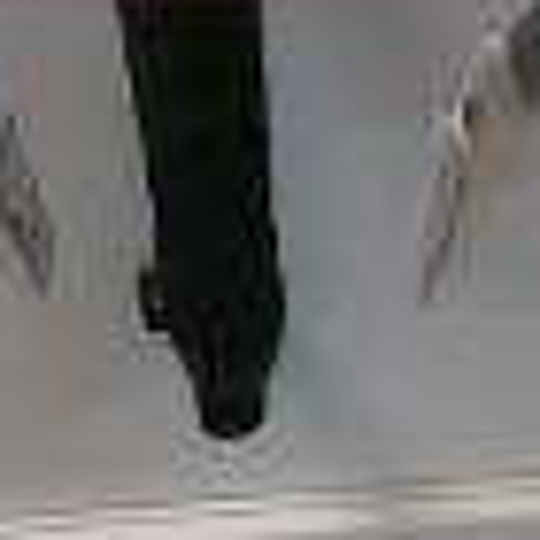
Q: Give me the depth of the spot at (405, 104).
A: 268mm
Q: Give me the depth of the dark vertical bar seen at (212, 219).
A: 186mm
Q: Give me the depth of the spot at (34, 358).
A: 304mm
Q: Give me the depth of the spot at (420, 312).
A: 307mm
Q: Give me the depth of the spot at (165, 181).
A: 182mm
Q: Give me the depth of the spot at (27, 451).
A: 323mm
